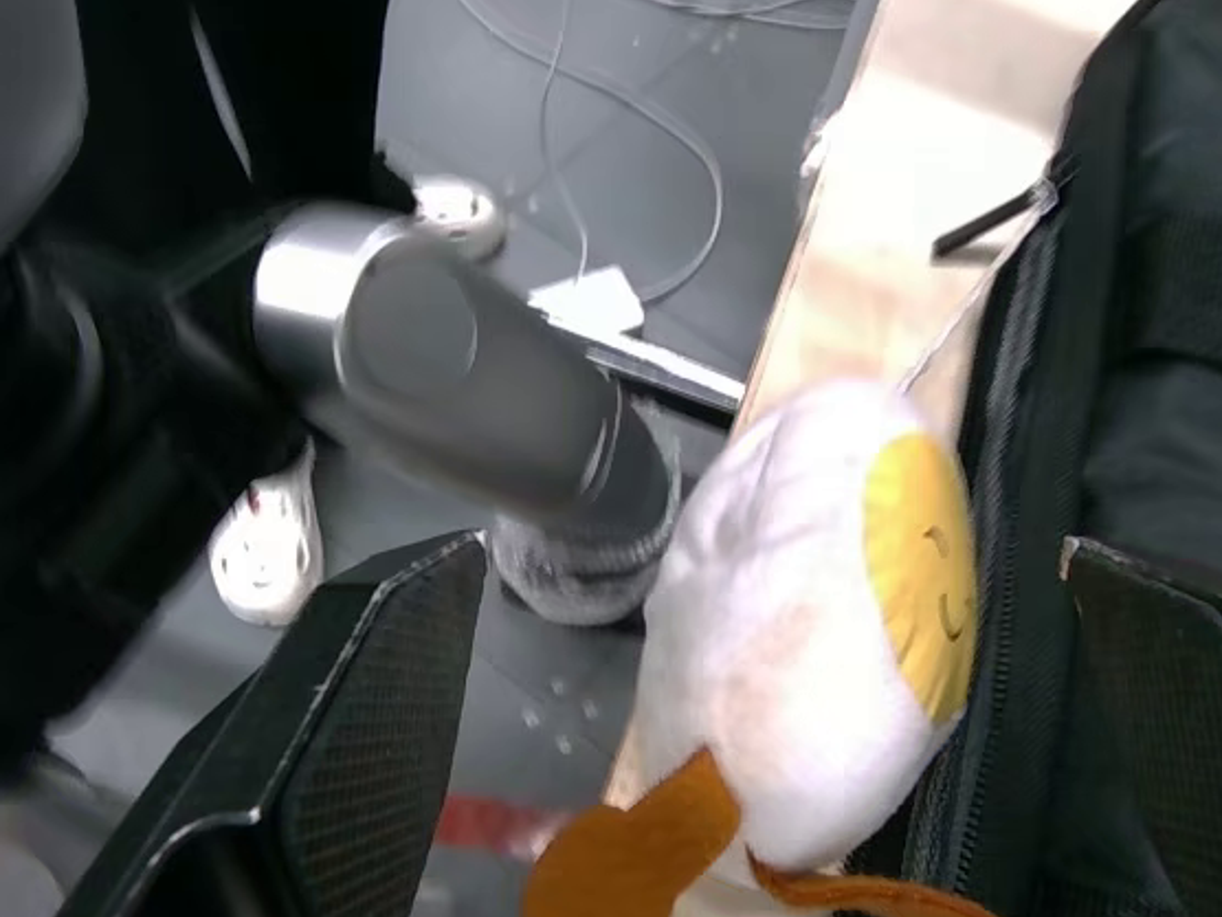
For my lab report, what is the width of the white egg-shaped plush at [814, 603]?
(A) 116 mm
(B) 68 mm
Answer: (B) 68 mm
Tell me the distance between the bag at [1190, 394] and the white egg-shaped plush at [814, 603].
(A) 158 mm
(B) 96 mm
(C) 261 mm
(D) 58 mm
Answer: (B) 96 mm
